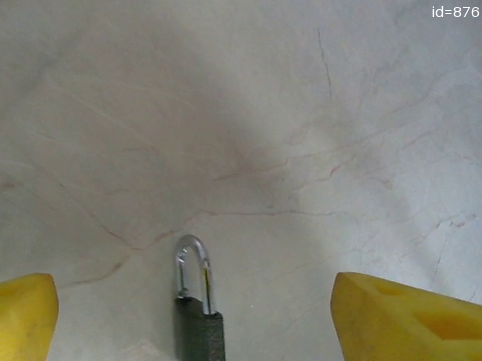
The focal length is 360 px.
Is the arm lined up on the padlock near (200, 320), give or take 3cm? nope
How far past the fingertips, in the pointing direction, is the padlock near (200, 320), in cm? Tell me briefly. Around 3.0cm forward.
